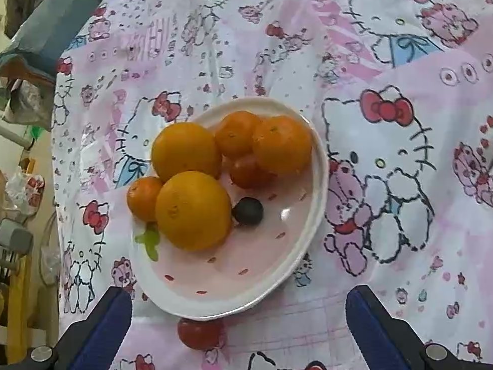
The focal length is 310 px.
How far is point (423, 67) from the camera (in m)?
0.198
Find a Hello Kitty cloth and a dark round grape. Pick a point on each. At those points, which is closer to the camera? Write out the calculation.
Hello Kitty cloth: pixel (461, 39), depth: about 18.0 cm
Dark round grape: pixel (249, 211), depth: about 23.8 cm
Comparison: 18.0 < 23.8
Answer: Hello Kitty cloth
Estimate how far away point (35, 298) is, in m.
1.358
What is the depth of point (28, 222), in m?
1.749
